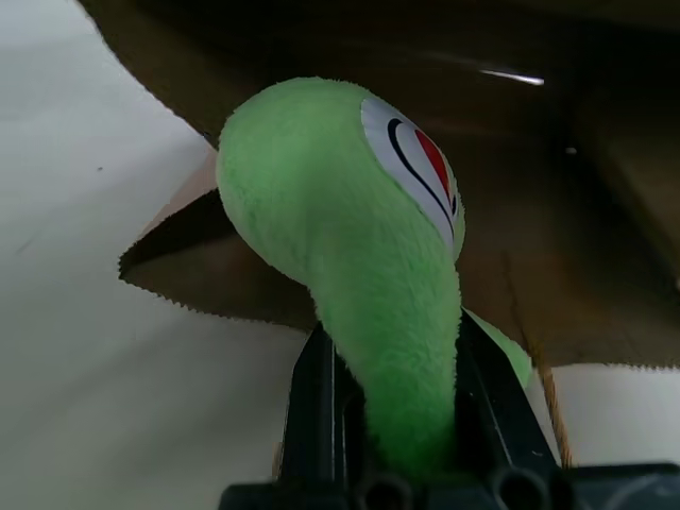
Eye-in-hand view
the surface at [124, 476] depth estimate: 11.5 centimeters
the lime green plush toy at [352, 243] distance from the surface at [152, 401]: 9.9 centimeters
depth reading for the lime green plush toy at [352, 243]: 6.1 centimeters
